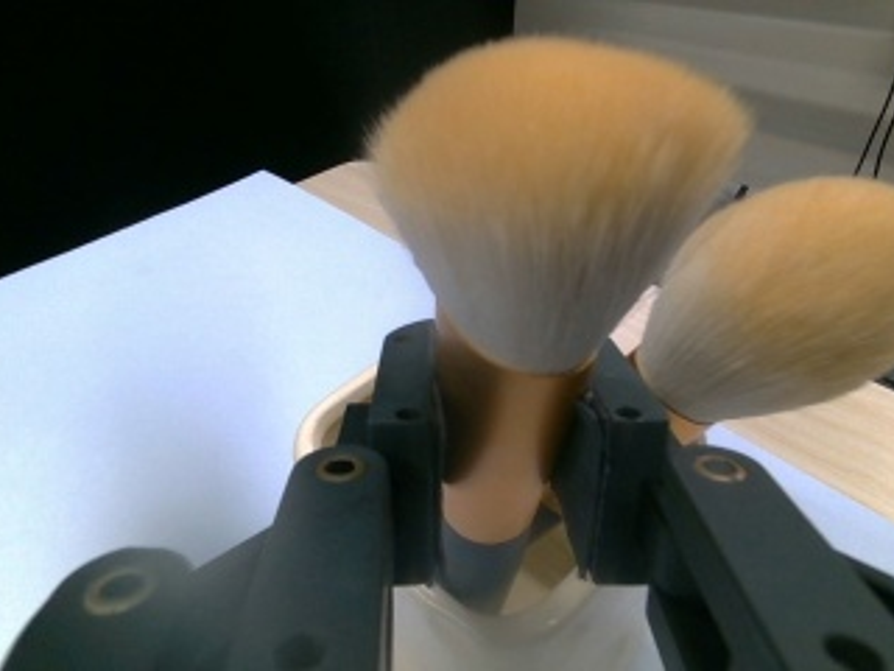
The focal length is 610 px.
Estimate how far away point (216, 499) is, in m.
0.269
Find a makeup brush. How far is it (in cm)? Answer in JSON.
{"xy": [811, 286], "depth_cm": 9.7}
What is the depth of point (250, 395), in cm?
31.7
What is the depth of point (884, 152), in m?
1.091
